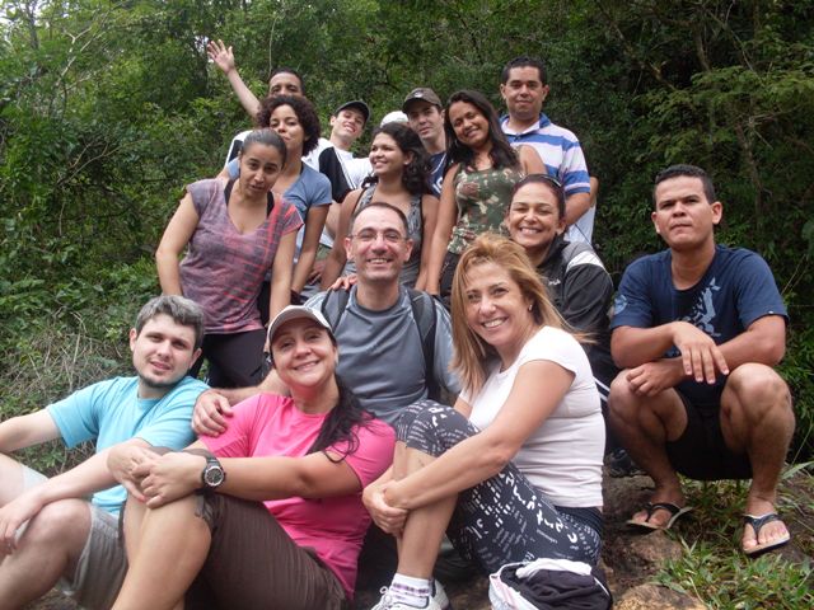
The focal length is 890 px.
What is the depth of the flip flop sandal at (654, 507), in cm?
233.0
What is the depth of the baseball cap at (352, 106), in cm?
410.0
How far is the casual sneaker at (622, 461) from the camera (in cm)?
268.0
